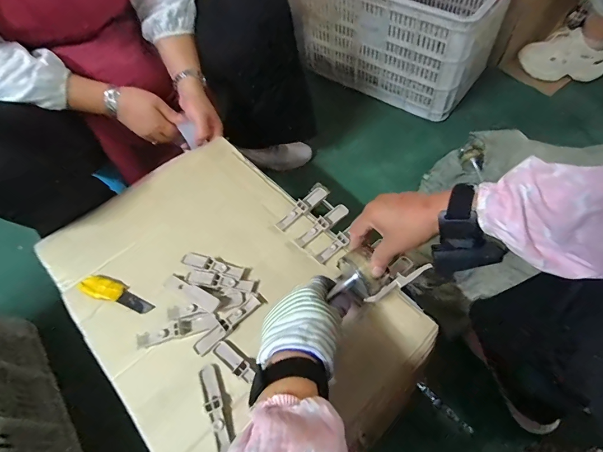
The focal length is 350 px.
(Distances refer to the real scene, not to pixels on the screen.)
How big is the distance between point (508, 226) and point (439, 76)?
0.77m

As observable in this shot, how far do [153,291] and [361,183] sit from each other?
2.102ft

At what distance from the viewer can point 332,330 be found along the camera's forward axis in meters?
0.36

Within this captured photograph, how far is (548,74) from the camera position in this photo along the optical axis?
1095mm

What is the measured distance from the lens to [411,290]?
2.352 ft

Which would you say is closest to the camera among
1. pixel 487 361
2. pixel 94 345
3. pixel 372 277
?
pixel 372 277

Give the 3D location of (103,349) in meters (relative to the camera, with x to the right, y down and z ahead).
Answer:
(-0.253, 0.158, 0.465)

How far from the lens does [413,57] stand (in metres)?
0.93

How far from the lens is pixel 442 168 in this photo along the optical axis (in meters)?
0.93

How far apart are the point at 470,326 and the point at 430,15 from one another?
70.7 centimetres

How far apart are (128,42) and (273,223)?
0.45m

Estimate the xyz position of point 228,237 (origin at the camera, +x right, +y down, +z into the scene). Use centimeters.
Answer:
(-11.3, 1.8, 55.2)

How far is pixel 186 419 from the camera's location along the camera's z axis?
0.41 meters

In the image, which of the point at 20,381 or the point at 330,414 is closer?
the point at 330,414

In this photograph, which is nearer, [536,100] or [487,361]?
[487,361]

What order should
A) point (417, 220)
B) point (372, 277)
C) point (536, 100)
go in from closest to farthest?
1. point (417, 220)
2. point (372, 277)
3. point (536, 100)

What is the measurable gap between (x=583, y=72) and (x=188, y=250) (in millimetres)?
1291

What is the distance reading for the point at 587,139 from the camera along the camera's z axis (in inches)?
43.07

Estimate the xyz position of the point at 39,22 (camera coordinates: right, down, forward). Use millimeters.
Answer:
(-401, -313, 563)

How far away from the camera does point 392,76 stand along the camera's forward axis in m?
1.01

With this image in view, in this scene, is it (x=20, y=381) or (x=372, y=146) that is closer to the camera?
(x=20, y=381)

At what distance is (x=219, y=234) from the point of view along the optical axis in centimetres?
55.6

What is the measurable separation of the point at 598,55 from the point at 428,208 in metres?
1.16
